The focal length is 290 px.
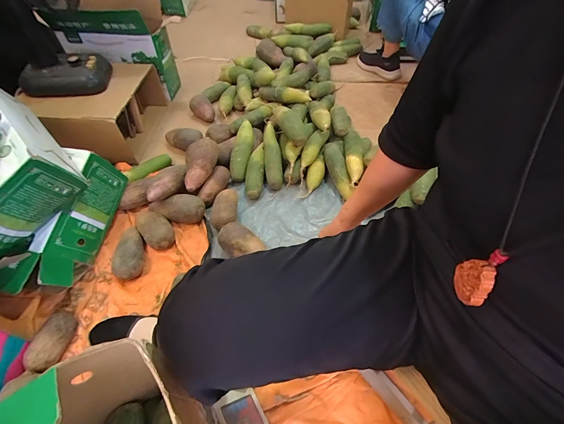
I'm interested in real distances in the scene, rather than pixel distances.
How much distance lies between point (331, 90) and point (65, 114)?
100.6cm

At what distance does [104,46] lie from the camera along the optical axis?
1078mm

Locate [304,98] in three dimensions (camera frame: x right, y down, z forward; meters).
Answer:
(0.081, -0.414, 1.060)

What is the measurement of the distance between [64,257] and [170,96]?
83.5cm

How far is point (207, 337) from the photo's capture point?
9.27 inches

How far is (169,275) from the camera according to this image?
734mm

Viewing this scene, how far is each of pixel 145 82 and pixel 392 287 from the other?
107.9cm

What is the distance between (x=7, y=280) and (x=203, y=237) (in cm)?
42.2

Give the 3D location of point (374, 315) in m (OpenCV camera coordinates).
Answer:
(0.093, 0.104, 0.290)

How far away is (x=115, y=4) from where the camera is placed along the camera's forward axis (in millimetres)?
1142

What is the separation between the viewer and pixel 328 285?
27.3 cm

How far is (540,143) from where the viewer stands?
0.567ft

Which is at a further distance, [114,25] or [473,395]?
[114,25]

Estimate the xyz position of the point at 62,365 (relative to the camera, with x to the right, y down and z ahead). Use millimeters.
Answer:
(-212, 147, 279)

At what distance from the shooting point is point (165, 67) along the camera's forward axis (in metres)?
1.166

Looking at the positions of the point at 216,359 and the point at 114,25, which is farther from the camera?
the point at 114,25

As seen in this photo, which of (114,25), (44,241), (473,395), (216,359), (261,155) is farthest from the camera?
(114,25)

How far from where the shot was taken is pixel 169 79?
1.203 m

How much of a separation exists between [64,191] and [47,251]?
0.460 ft

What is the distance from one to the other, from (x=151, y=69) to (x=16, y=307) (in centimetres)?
81.8

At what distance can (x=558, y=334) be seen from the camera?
0.204m

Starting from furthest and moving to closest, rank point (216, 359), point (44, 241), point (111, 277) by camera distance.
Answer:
1. point (111, 277)
2. point (44, 241)
3. point (216, 359)

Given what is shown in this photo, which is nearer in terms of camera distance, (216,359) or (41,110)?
(216,359)
